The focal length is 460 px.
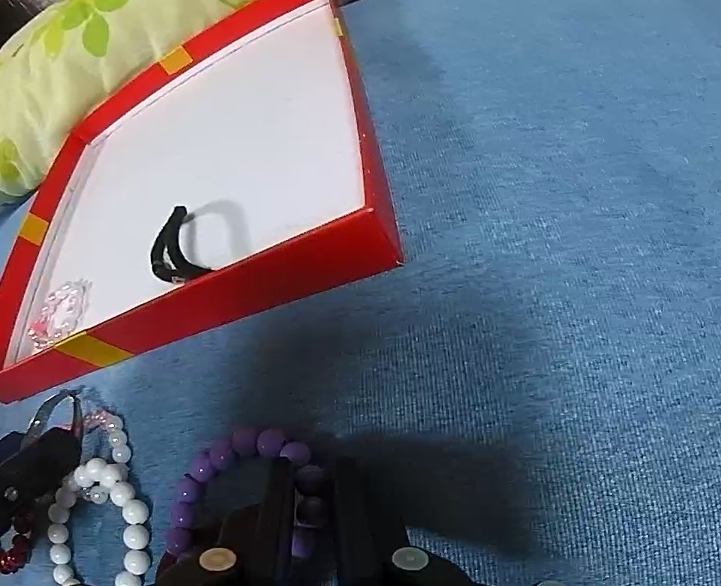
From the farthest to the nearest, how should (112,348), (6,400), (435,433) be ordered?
(6,400)
(112,348)
(435,433)

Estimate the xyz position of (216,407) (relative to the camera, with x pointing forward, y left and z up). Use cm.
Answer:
(15.6, 5.1, -4.1)

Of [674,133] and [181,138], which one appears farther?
[181,138]

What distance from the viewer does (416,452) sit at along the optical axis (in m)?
0.122

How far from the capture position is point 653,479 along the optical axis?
0.307 ft

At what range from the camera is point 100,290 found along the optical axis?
0.732ft

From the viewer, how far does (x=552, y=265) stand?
0.137m

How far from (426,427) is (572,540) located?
52mm

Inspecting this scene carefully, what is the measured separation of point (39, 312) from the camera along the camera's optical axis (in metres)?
0.250

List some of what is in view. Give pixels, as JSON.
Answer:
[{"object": "purple bead bracelet", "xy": [224, 459]}]

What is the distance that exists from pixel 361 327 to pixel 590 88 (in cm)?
14.9

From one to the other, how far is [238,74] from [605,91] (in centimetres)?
23.3

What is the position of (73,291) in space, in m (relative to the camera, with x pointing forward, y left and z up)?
(0.237, 0.169, 0.005)

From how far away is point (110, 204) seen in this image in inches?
10.71

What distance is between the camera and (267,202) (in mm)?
198

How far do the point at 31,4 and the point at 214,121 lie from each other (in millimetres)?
937

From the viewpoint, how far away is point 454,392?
128 mm

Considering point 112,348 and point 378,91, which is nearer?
point 112,348
